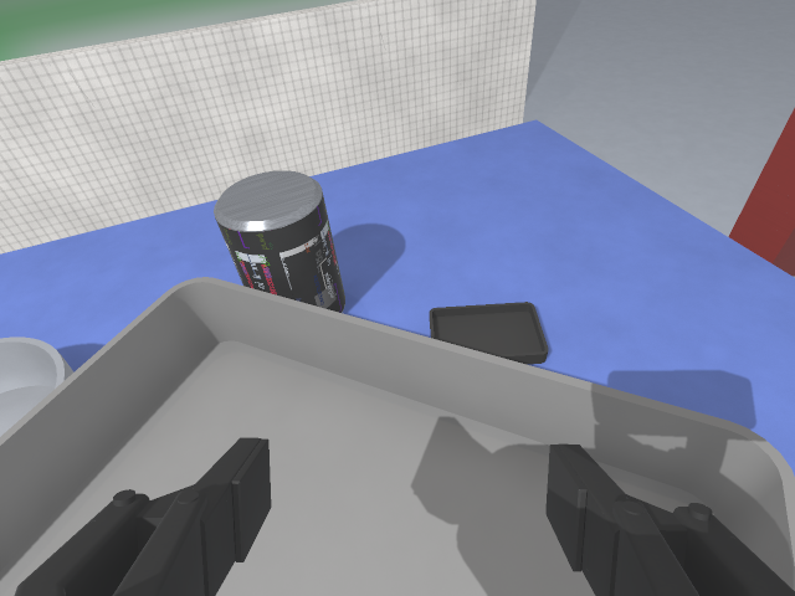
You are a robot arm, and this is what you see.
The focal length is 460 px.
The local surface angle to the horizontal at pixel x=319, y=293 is 90°.
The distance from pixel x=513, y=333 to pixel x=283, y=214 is 187 mm.
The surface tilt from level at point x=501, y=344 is 0°.
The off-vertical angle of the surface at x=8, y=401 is 90°.
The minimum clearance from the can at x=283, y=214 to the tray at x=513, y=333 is 71 mm.
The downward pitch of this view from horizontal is 43°.
